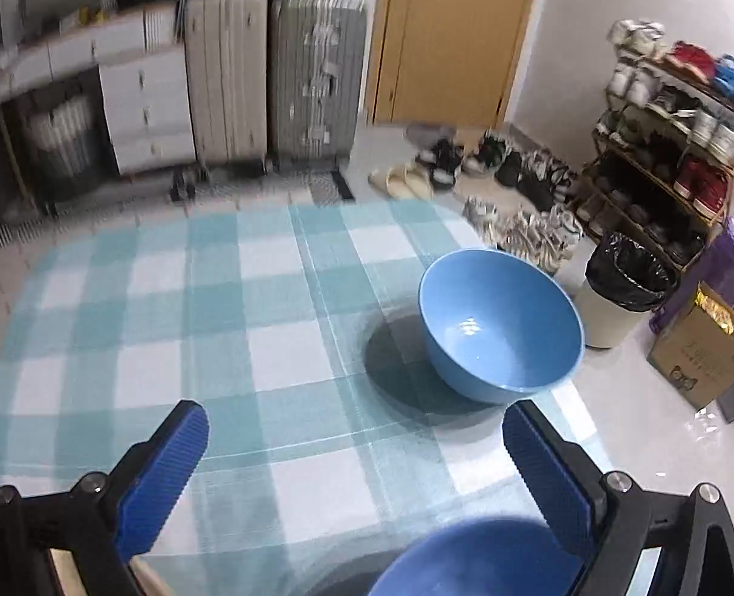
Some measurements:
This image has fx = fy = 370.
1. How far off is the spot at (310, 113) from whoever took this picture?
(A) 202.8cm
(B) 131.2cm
B
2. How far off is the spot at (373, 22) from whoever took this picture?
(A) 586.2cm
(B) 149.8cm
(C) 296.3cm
B
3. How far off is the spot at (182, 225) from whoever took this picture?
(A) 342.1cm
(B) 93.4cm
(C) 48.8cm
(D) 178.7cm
C
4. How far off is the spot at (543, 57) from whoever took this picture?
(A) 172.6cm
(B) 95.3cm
A
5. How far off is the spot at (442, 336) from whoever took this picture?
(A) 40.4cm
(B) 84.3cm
A
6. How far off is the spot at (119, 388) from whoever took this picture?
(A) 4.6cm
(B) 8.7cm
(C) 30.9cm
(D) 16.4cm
C
